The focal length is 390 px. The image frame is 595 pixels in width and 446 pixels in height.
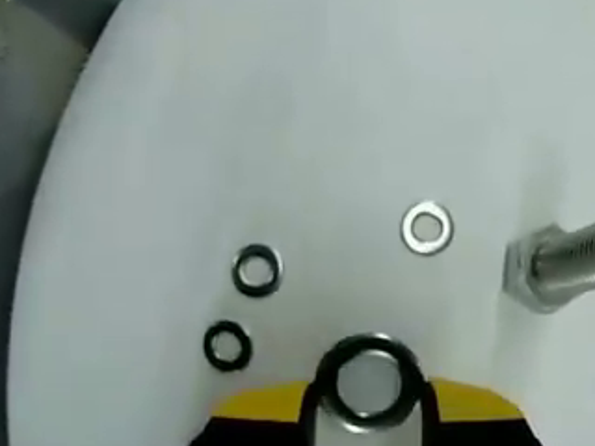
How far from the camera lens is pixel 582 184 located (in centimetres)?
13.0

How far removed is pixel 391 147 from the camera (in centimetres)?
14.5

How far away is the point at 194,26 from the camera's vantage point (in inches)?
6.79

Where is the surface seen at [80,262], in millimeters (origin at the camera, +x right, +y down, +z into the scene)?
(-97, 18, 156)

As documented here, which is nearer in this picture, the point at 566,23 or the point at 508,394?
the point at 508,394

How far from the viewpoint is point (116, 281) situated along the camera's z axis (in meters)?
0.151

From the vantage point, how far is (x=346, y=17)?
161 millimetres

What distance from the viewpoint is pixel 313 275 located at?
140 mm

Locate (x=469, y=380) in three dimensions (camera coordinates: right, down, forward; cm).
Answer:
(6.0, 5.7, 12.3)

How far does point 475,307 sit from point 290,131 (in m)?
0.096

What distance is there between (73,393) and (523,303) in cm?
19.0

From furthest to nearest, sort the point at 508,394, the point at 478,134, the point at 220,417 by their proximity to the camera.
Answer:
1. the point at 478,134
2. the point at 508,394
3. the point at 220,417

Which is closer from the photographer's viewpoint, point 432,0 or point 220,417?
point 220,417

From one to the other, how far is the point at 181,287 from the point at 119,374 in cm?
4.8

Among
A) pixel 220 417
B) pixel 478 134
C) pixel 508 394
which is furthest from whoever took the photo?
pixel 478 134

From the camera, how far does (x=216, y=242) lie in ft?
0.484

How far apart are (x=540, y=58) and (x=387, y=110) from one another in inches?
3.14

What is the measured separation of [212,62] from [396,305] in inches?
5.09

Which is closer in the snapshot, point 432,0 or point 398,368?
point 398,368

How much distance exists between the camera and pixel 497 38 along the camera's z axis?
0.148 metres

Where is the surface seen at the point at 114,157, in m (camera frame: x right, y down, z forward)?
(-0.084, -0.029, 0.164)

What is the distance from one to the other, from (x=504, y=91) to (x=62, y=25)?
240mm

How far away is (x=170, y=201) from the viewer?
0.154 metres
